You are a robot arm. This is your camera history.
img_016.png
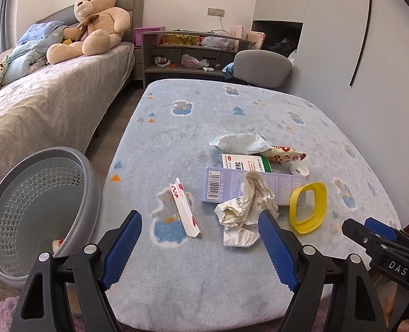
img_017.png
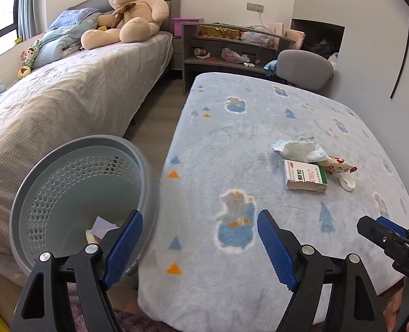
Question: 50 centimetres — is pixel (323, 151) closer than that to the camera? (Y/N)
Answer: Y

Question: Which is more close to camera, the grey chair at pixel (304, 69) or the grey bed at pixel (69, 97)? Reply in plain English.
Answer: The grey bed is nearer.

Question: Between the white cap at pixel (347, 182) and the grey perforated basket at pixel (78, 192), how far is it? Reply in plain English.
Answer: Looks like 56.0 centimetres.

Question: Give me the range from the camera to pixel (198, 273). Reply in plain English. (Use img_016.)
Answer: It's 17.0 centimetres away.

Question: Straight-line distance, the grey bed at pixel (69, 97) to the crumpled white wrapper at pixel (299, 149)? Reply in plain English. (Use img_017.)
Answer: Close to 64.5 centimetres.

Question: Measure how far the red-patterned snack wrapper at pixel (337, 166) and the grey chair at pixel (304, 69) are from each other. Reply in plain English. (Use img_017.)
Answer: Close to 79.5 centimetres.

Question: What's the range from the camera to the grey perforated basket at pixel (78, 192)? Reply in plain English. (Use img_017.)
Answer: It's roughly 30.9 centimetres from the lens.

